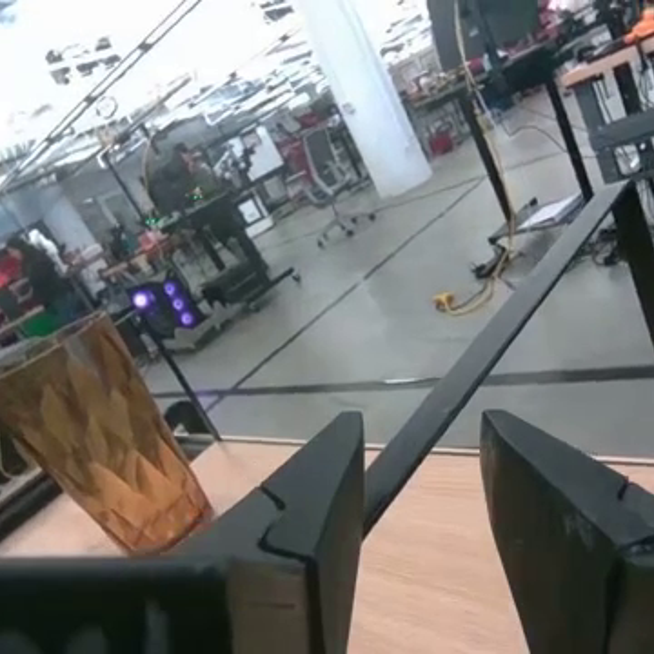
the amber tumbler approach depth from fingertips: 25.2 cm
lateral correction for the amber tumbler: left
